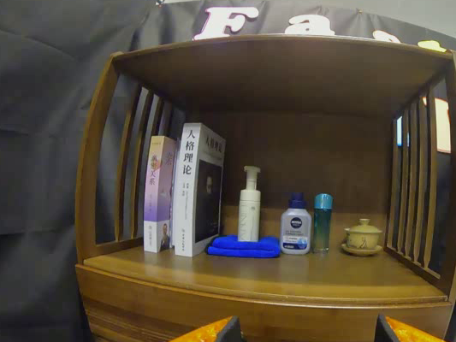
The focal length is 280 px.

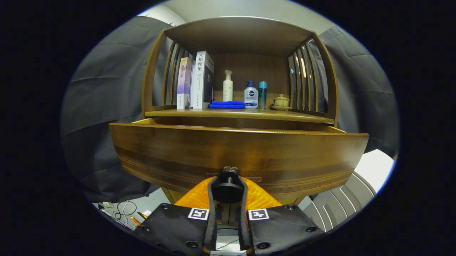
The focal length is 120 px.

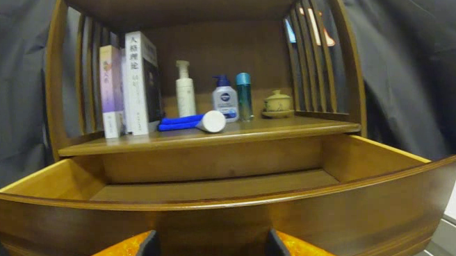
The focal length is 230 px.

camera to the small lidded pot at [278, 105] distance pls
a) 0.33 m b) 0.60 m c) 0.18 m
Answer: b
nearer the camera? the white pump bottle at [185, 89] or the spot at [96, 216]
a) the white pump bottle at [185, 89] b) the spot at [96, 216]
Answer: b
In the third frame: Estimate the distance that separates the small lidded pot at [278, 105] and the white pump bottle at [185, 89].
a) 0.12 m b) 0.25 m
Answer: b
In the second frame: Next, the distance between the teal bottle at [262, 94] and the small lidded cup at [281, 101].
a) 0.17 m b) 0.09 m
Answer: b
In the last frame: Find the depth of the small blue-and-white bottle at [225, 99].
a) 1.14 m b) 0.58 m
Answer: b
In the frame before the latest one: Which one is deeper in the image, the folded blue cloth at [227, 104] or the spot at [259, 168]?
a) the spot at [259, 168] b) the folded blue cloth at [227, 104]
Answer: b
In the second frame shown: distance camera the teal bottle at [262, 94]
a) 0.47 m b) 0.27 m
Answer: a
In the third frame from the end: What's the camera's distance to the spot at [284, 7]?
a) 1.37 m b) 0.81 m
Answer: a
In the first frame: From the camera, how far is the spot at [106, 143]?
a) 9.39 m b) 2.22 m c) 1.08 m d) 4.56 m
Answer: c
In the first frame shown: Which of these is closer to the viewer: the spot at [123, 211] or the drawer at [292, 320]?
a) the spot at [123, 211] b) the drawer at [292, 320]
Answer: b
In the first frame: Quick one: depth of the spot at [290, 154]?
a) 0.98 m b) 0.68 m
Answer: b
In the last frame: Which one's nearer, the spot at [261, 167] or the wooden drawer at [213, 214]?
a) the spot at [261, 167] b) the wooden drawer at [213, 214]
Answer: b
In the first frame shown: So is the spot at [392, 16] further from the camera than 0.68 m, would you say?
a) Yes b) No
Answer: a
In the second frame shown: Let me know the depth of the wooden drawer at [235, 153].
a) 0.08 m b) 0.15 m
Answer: b
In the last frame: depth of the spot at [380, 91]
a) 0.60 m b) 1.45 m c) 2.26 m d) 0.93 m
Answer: d
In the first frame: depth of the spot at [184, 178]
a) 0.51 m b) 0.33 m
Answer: a
